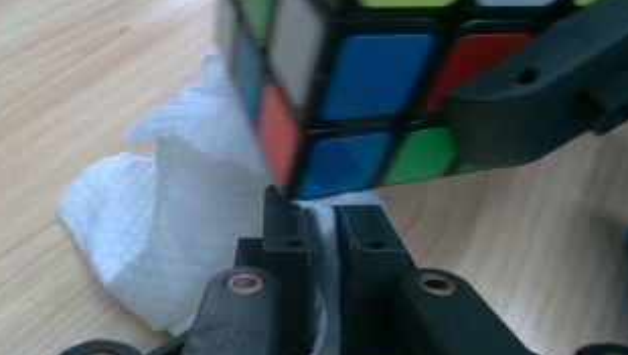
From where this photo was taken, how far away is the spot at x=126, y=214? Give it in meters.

0.122 m.

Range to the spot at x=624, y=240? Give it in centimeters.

16.6 cm.

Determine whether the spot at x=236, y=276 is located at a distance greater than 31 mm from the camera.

Yes.

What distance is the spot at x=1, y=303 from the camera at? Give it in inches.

4.6 in.

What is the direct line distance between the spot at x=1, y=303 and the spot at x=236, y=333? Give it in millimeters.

100 mm.

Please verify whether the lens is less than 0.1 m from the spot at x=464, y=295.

Yes.

